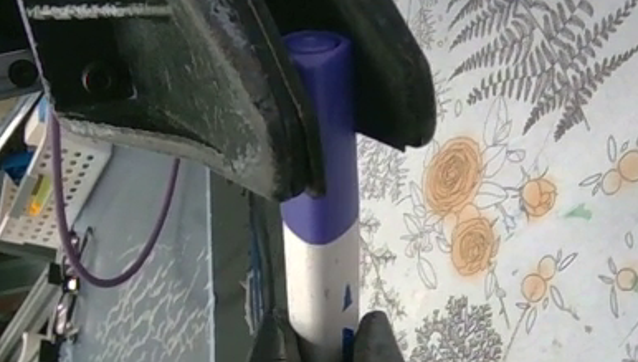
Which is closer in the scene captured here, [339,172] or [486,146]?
[339,172]

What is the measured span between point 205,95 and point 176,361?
0.48 metres

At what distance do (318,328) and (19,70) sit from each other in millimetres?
88

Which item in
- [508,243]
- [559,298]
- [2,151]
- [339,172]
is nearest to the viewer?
[339,172]

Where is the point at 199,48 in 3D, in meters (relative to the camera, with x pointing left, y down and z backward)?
(0.016, -0.018, -0.100)

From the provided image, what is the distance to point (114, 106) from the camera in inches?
5.74

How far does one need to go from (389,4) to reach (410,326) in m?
0.26

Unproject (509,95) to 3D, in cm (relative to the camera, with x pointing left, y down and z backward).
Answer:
(-8.8, -3.9, -33.3)

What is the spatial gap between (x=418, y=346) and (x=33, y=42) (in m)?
0.24

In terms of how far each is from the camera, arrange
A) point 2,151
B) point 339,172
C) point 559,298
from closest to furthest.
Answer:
point 339,172
point 559,298
point 2,151

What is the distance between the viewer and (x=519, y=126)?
0.32m

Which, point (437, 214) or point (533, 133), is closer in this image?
point (533, 133)

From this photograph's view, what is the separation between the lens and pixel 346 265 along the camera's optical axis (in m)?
0.12

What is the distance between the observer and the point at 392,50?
100 millimetres

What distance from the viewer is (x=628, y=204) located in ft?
0.86

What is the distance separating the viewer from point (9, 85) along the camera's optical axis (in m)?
0.16

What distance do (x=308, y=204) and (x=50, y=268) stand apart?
2.821ft

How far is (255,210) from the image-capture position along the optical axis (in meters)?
0.51

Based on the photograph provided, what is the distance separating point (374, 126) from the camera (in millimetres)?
105

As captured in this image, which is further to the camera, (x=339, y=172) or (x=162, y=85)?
(x=162, y=85)

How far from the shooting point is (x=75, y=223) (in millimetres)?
936

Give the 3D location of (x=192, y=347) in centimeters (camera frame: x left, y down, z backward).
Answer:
(9.5, 12.6, -53.3)

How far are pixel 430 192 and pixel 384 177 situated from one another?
4.3 cm
